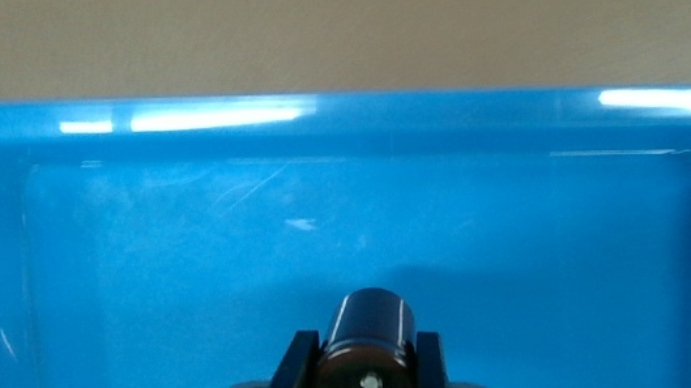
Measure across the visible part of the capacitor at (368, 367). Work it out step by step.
Physical span ~ 2.6 cm
Opposite edges: (316, 367), (414, 367)
Span in the image = 414 - 316 = 98 px
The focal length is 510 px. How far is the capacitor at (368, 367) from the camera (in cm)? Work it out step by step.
Depth = focal length * physical span / span in the image = 510 * 2.6 / 98 = 13.5 cm
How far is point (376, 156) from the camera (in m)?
0.206
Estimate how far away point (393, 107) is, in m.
0.180
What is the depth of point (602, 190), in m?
0.209
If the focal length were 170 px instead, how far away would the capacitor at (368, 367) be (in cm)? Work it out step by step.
Depth = focal length * physical span / span in the image = 170 * 2.6 / 98 = 4.5 cm
